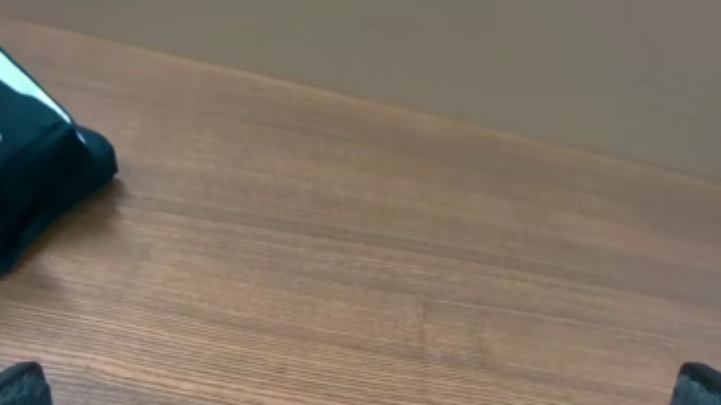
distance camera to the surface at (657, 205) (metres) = 0.571
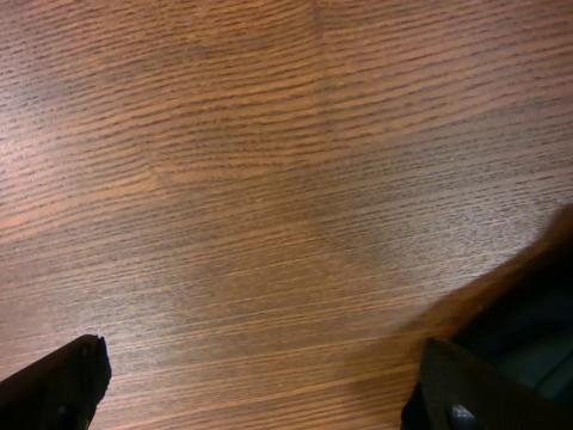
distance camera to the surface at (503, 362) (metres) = 0.182
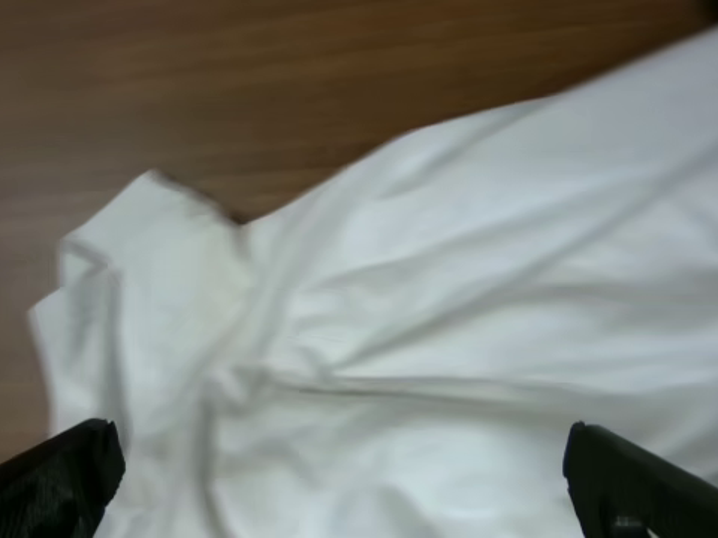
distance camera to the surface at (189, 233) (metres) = 0.275
